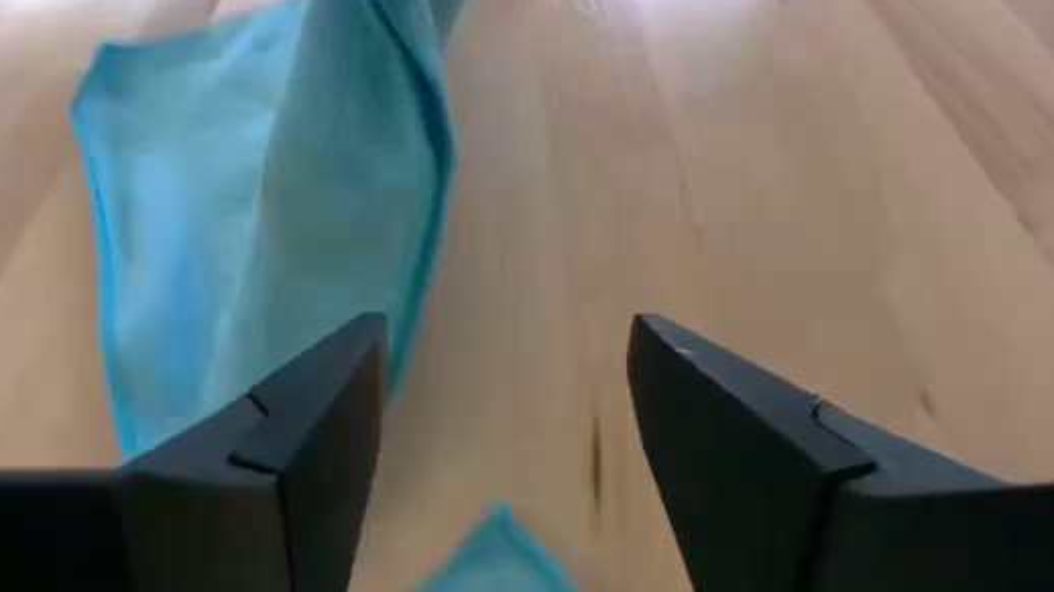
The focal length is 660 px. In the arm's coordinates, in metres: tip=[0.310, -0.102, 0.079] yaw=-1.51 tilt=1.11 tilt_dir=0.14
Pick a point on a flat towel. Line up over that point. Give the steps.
Flat towel: pixel (499, 548)
Going straight down, the gripper lands at: (548, 534)
Offset right in the picture ≈ -0.013 m
Offset up in the picture ≈ -0.002 m
Picture right, in the arm's axes = (cos(yaw), sin(yaw)) = (cos(-1.51), sin(-1.51)) = (0.061, -0.998)
Picture up, in the arm's axes = (-sin(yaw), cos(yaw)) = (0.998, 0.061)
Move = offset right · picture right + offset up · picture up = -0.013 · (0.061, -0.998) + (-0.002) · (0.998, 0.061) = (-0.003, 0.013) m
Target = tip + move = (0.310, -0.102) + (-0.003, 0.013) = (0.307, -0.089) m
Distance to move = √((-0.003)² + 0.013²) = 0.013 m
Lined up already (within 0.02 m)? 0.013 < 0.02, so yes
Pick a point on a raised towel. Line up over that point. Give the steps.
Raised towel: pixel (377, 108)
Going straight down, the gripper lands at: (548, 534)
Offset right in the picture ≈ -0.030 m
Offset up in the picture ≈ 0.076 m
Picture right, in the arm's axes = (cos(yaw), sin(yaw)) = (cos(-1.51), sin(-1.51)) = (0.061, -0.998)
Picture up, in the arm's axes = (-sin(yaw), cos(yaw)) = (0.998, 0.061)
Move = offset right · picture right + offset up · picture up = -0.030 · (0.061, -0.998) + 0.076 · (0.998, 0.061) = (0.074, 0.035) m
Target = tip + move = (0.310, -0.102) + (0.074, 0.035) = (0.384, -0.067) m
Distance to move = √(0.074² + 0.035²) = 0.082 m
Lined up already (within 0.02 m)? 0.082 ≥ 0.02, so no
